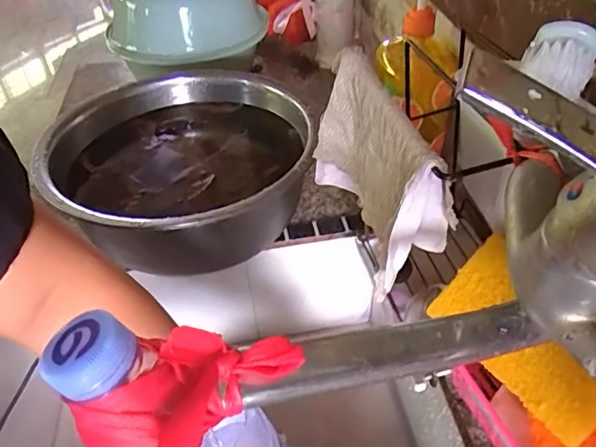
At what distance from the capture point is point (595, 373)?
222mm

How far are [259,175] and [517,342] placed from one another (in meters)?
0.44

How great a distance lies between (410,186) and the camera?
0.33 metres

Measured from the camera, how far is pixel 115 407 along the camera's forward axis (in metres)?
0.18

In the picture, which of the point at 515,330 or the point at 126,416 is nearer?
the point at 126,416

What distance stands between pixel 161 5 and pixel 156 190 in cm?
43.3

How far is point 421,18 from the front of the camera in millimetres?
570

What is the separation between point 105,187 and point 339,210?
311mm

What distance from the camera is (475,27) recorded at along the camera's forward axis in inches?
21.20

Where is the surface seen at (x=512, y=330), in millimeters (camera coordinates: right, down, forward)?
(114, 57, 268)

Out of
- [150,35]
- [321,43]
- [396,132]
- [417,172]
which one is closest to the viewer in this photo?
[417,172]

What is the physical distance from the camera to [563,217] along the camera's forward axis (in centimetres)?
21.3

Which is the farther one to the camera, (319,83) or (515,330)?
(319,83)

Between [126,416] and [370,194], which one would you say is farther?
[370,194]

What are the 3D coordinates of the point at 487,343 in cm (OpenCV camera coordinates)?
(9.8, 6.3, 26.3)

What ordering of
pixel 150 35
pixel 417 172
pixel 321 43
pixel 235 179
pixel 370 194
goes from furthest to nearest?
pixel 321 43 > pixel 150 35 > pixel 235 179 > pixel 370 194 > pixel 417 172

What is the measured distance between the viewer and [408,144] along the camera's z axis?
1.094 ft

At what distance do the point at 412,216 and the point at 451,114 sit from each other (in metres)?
0.24

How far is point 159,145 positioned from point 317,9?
1.501 ft

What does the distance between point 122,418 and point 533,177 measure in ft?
0.80

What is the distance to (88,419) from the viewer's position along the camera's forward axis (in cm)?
18.2

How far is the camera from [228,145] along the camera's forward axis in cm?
71.7

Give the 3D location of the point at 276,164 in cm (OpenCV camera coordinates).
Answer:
(-2.9, -7.8, 66.6)
